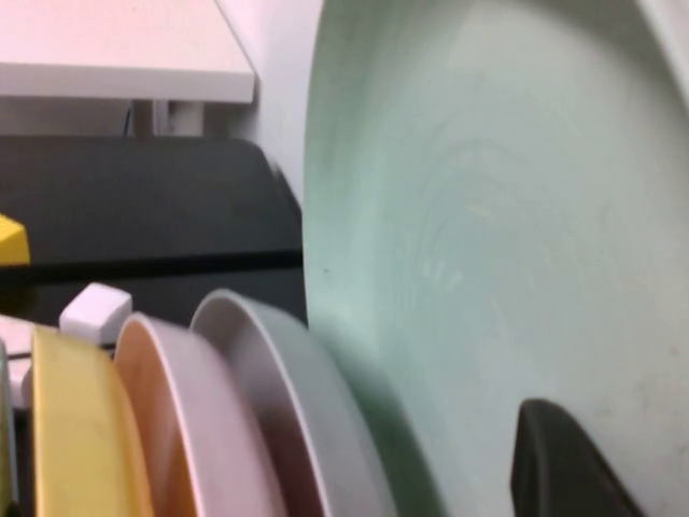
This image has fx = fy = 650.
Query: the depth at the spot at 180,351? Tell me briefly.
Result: Maybe 0.159 m.
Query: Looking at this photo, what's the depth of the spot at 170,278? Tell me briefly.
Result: Roughly 0.461 m from the viewpoint.
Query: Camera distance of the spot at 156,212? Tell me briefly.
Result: About 0.517 m.
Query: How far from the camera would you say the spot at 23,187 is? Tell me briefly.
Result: Roughly 0.515 m from the viewpoint.
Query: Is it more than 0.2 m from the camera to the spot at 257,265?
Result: Yes
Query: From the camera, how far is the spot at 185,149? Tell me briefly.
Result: Its depth is about 0.597 m.
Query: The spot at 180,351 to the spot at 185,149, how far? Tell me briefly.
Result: That's roughly 0.470 m.
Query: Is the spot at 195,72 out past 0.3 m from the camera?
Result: Yes
